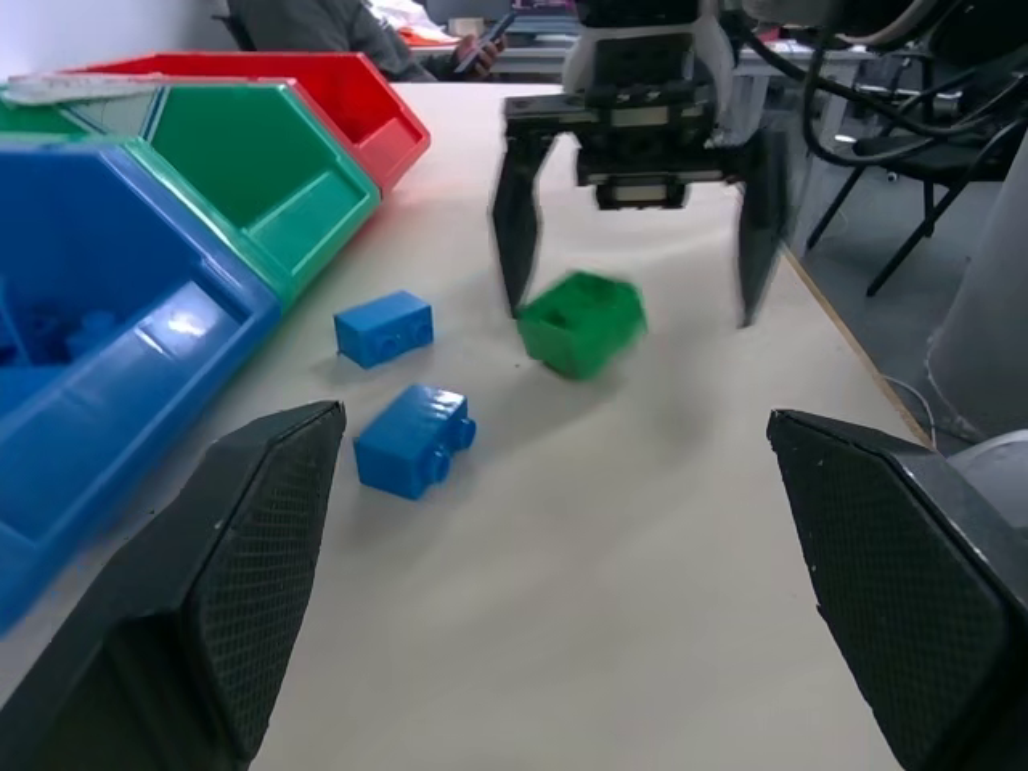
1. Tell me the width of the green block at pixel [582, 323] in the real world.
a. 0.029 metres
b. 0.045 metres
b.
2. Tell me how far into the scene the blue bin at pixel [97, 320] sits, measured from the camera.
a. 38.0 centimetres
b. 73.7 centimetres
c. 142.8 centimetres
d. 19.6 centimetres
d.
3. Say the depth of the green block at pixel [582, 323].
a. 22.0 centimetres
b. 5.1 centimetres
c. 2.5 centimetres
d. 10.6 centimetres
a.
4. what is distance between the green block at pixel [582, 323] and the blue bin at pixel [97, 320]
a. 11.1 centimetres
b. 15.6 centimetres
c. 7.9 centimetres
b.
